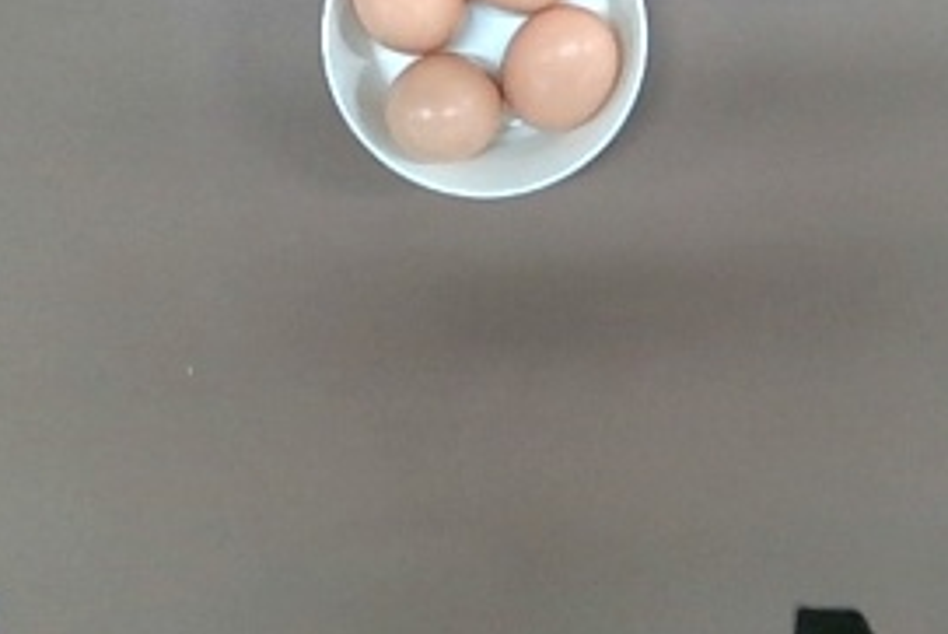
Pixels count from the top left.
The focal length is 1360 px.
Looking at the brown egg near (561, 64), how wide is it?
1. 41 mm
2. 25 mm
1
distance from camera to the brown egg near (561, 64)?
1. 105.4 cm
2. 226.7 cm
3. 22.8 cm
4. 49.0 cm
4
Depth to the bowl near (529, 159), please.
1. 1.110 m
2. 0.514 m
2
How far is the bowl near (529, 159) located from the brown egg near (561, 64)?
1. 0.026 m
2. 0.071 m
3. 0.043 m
3
